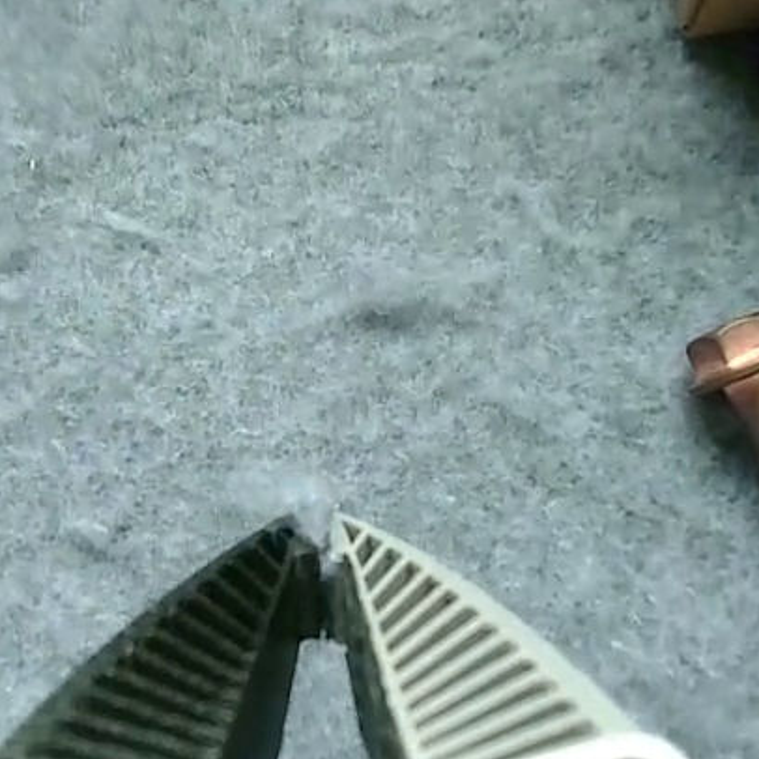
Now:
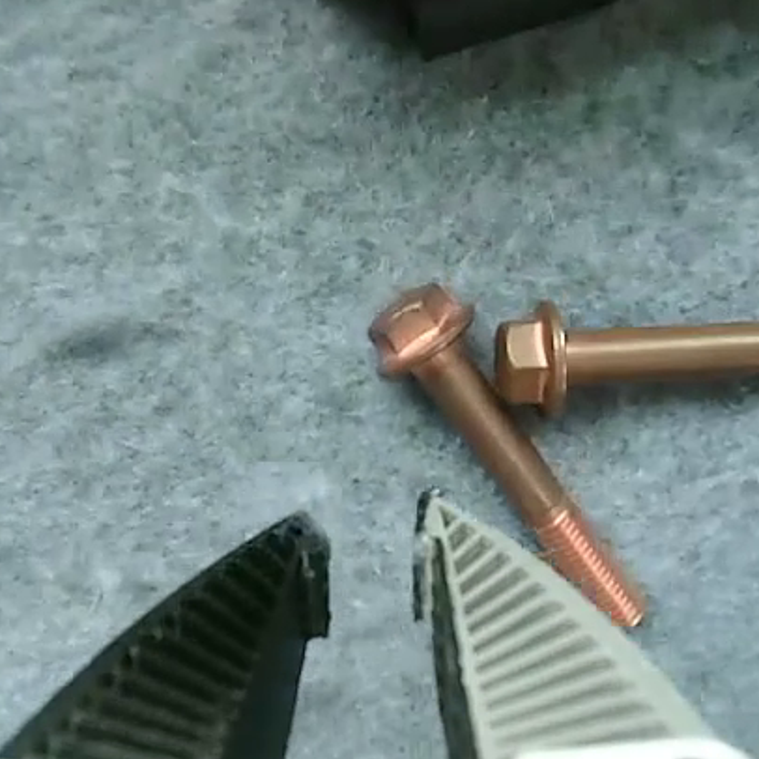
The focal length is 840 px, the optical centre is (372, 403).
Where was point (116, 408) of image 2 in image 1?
[394, 385]
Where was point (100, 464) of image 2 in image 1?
[360, 438]
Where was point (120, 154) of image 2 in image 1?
[463, 153]
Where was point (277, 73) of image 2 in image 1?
[630, 109]
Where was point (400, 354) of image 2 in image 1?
[730, 363]
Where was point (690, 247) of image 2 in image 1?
out of view
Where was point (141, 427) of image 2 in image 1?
[414, 409]
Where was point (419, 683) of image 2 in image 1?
out of view
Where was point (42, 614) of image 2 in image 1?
hidden
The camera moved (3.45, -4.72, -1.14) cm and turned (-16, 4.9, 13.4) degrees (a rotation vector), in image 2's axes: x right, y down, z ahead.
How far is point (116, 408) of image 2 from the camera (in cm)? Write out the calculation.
Same point in image 1: (394, 385)
Lens distortion: small
With the camera's turn undone = (394, 385) rotated by (16, -4.9, -13.4) degrees = (288, 148)
Disparity in y = 148 - 408 = -260 px
Pixels from centre = 148 - 403 = -255 px
Depth = (focal length * move down - pixels from centre * move ahead) / disparity = (840 * (-4.72) - (-255) * (-1.14)) / (-260) = (-3964.8 - 290.7) / (-260) = -4255.5 / (-260) = 16.4 cm
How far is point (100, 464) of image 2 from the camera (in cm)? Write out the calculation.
Same point in image 1: (360, 438)
Lens distortion: small
With the camera's turn undone = (360, 438) rotated by (16, -4.9, -13.4) degrees = (267, 212)
Disparity in y = 212 - 464 = -252 px
Pixels from centre = 212 - 403 = -191 px
Depth = (focal length * move down - pixels from centre * move ahead) / disparity = (840 * (-4.72) - (-191) * (-1.14)) / (-252) = (-3964.8 - 217.74) / (-252) = -4182.54 / (-252) = 16.6 cm
